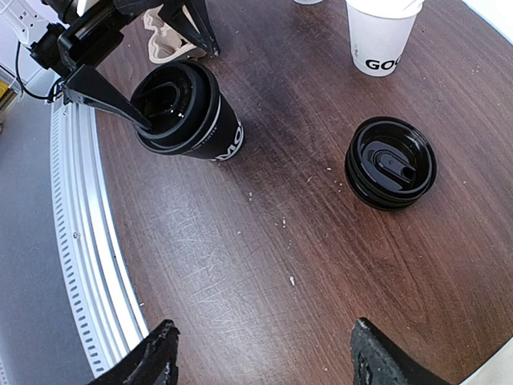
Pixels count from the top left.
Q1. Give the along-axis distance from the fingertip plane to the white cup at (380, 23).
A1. Counting only the direction the gripper points, the white cup at (380, 23) is ahead of the jaw tips by 21 centimeters.

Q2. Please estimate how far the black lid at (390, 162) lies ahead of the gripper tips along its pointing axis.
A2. The forward offset of the black lid at (390, 162) from the gripper's fingertips along the approach axis is 17 centimeters.

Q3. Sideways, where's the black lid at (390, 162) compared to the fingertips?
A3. The lateral move that lines the hand up with the black lid at (390, 162) is 12 centimeters right.

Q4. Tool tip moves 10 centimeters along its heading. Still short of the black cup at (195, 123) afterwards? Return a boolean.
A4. true

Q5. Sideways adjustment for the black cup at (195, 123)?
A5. Taken left-right from the claw, the black cup at (195, 123) is located 5 centimeters left.

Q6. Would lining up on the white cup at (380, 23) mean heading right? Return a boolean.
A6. true

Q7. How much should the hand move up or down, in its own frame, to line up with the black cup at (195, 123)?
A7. The TCP, moving up or down in the gripper's own frame to center on the black cup at (195, 123), needs to go 5 centimeters up.

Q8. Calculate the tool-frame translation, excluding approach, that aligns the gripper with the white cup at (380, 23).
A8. Aligning the claw with the white cup at (380, 23) in the end effector's frame takes 12 centimeters right and 15 centimeters up.

